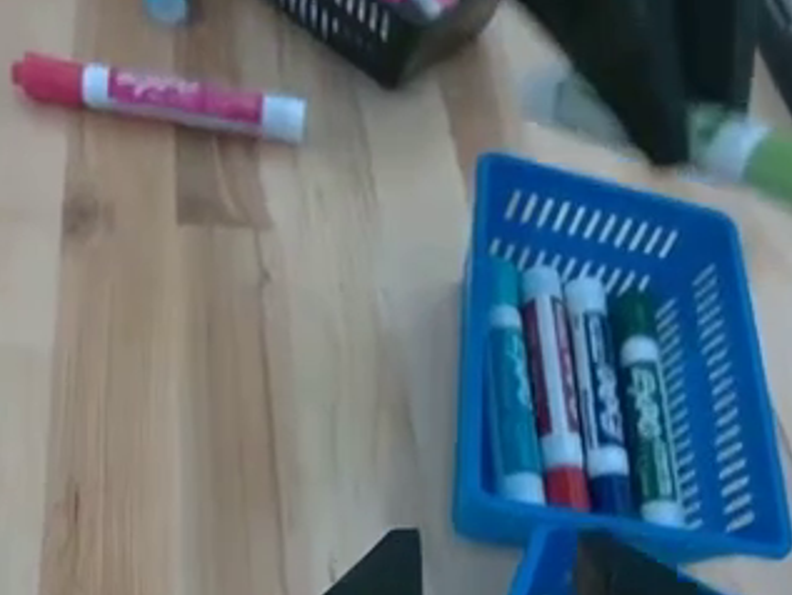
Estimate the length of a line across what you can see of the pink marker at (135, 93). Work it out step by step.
Real span ≈ 12.2 cm
Edge pixels: (10, 73), (304, 120)
Apparent span = √((304 − 10)² + (120 − 73)²) = 298 px
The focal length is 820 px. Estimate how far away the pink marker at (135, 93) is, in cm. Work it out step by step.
Distance = focal length × real span / apparent span = 820 × 12.2 / 298 = 33.6 cm
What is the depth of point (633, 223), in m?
0.340
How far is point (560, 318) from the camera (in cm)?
33.8
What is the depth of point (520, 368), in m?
0.318
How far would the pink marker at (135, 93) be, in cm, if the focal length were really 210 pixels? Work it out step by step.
Distance = focal length × real span / apparent span = 210 × 12.2 / 298 = 8.6 cm
